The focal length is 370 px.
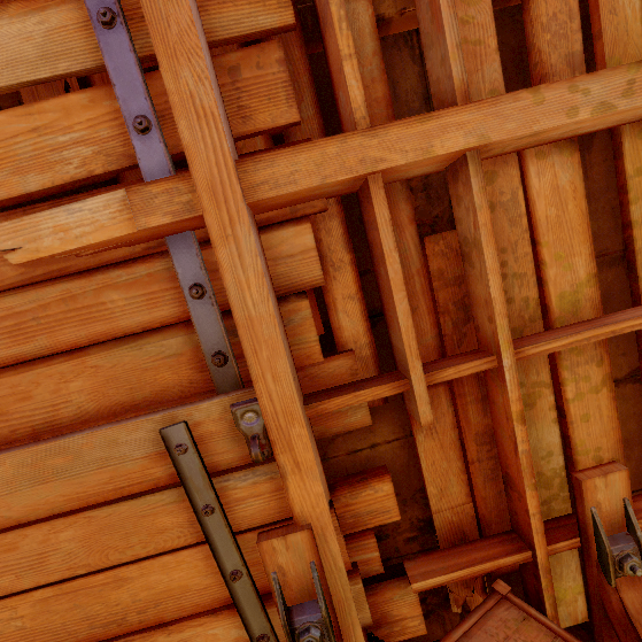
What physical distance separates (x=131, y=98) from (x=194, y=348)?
0.94 meters

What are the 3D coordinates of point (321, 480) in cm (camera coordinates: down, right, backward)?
(57, 0, -128)

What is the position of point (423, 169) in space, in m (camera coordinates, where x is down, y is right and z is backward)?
(-0.56, 0.38, -1.39)

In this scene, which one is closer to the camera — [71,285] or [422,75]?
[71,285]

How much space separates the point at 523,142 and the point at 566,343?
2.55 ft

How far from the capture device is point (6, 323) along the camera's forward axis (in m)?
1.42

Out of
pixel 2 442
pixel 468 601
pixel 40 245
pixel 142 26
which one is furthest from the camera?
pixel 468 601

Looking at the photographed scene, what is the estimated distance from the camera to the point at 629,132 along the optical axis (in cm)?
154

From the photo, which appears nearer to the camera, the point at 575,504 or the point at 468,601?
the point at 575,504

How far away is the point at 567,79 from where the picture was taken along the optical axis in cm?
122

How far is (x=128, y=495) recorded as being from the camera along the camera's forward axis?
1294mm

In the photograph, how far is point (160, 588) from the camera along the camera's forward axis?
4.29 feet

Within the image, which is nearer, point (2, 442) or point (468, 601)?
point (2, 442)

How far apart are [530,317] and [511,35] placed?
1.18 meters

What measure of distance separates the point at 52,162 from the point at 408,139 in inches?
50.5

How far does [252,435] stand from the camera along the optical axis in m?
1.23

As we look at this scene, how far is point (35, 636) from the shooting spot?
1297 mm

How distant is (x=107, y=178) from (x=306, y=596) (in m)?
1.74

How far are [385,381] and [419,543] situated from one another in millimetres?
1003

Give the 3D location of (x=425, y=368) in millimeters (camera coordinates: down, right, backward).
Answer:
(192, 422, -1480)

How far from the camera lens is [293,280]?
4.85 ft

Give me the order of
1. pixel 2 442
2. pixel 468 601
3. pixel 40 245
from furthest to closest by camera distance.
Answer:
pixel 468 601 > pixel 2 442 > pixel 40 245

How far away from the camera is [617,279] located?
1732 mm
